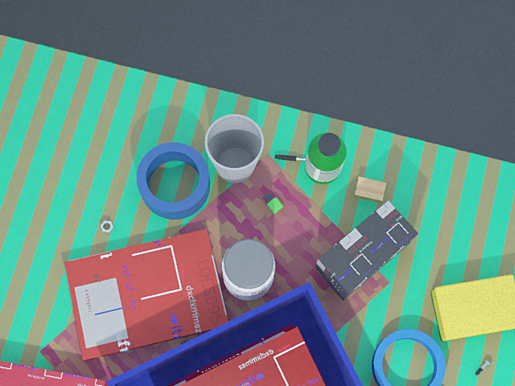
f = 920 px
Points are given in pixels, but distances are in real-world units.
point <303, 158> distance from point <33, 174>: 0.4 metres
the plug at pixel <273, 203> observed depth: 1.3 metres
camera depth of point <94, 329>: 1.3 metres
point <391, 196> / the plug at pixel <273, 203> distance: 0.2 metres
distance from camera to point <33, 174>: 1.4 metres
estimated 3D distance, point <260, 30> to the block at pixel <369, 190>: 1.1 metres
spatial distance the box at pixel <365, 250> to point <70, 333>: 0.4 metres
